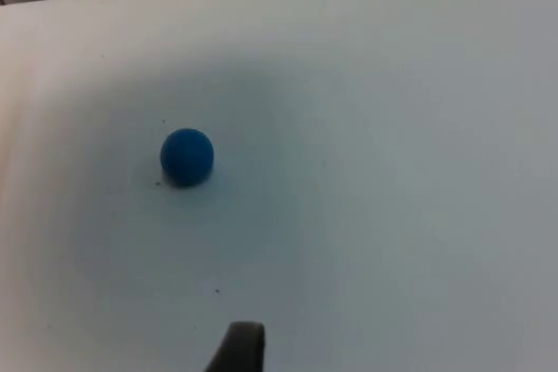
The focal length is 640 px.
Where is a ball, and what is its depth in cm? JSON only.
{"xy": [186, 157], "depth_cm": 47.1}
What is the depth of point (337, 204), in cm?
45.8
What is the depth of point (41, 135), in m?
0.545
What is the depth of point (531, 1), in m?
0.608
